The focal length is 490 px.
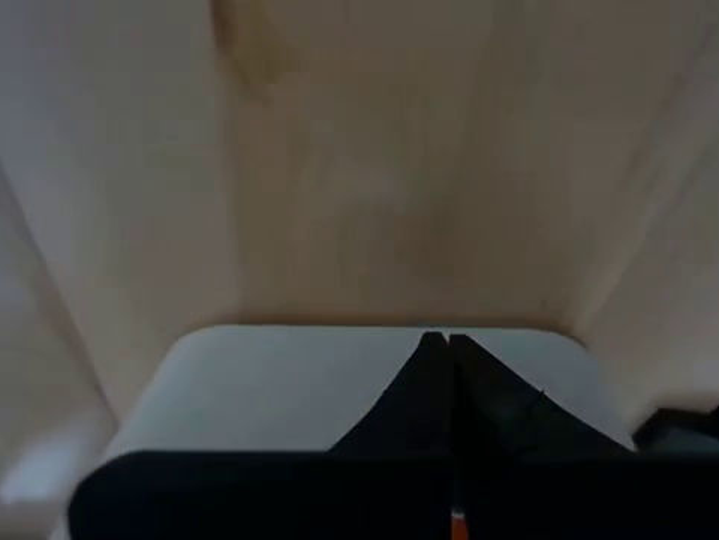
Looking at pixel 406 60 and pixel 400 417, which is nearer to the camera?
pixel 400 417

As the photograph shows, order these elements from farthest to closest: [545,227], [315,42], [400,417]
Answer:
[545,227] > [315,42] > [400,417]

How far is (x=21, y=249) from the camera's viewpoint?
0.410 feet

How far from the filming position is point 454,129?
0.094 m

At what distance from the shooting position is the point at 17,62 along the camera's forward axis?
0.305 feet

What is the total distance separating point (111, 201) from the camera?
0.369 ft

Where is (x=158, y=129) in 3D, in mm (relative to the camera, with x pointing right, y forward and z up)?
(-39, 100, 28)

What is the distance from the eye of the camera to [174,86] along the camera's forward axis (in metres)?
0.093

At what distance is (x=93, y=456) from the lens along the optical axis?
0.198 metres

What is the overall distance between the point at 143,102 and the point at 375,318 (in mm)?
73

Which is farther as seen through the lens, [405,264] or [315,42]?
[405,264]

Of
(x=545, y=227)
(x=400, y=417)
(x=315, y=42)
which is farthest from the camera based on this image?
(x=545, y=227)

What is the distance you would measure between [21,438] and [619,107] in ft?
0.736

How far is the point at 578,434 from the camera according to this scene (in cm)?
6.0

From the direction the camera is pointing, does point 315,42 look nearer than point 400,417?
No

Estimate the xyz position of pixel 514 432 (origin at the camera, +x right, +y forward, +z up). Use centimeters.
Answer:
(2.0, 6.1, -2.1)

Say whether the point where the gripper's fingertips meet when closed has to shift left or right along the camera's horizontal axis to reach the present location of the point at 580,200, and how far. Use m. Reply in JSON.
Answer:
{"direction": "right", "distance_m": 0.027}

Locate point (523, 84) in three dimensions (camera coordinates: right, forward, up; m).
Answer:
(0.030, 0.086, 0.034)

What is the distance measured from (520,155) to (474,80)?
0.019 m

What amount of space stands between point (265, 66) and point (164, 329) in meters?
0.084

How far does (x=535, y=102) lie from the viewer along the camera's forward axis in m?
0.088

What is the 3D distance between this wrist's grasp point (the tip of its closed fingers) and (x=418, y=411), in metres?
0.043

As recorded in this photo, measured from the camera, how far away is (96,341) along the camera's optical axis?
0.486ft

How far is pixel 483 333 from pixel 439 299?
16 mm

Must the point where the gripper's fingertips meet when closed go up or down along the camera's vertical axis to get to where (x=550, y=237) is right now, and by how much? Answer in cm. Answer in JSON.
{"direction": "up", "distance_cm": 2.8}

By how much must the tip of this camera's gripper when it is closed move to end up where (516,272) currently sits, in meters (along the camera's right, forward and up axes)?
(0.017, 0.009, 0.020)

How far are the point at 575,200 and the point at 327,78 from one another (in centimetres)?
5.8
